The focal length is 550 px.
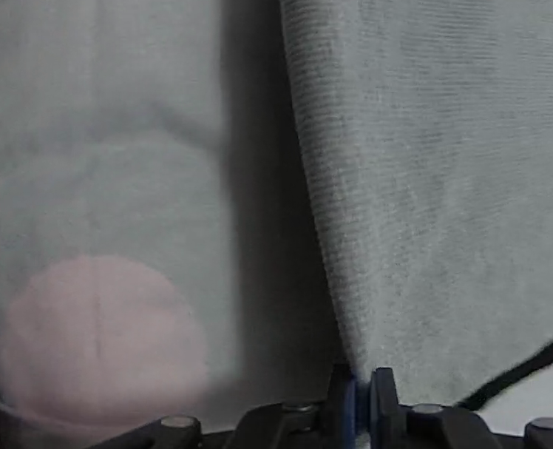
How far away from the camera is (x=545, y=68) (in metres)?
0.247

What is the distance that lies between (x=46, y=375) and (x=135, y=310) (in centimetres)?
3.6

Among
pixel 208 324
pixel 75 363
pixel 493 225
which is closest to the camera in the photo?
pixel 75 363

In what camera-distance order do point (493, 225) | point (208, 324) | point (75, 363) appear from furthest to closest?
point (493, 225), point (208, 324), point (75, 363)

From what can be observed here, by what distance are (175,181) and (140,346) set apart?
5.4 cm

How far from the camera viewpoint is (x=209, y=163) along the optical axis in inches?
7.21

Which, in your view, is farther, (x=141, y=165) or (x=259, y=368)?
(x=259, y=368)

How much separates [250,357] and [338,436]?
0.096m

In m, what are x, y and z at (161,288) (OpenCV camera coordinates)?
(-0.037, 0.020, 0.176)

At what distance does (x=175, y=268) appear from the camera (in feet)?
0.585

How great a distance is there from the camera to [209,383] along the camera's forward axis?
7.21 inches

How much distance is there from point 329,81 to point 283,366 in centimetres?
10.3

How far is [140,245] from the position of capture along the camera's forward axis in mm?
173

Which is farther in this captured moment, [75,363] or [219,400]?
[219,400]

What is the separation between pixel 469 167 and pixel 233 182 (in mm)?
91

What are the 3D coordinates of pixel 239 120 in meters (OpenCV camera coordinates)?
(-0.013, -0.035, 0.187)

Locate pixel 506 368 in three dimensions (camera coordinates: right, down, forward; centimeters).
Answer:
(10.3, 6.5, 23.0)

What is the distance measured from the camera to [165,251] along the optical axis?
177 millimetres

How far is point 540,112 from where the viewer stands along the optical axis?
9.62 inches

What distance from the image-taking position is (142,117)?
17.1 cm

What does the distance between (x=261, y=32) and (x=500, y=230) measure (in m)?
0.133

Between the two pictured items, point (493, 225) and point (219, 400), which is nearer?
point (219, 400)

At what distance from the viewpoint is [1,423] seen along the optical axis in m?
0.138
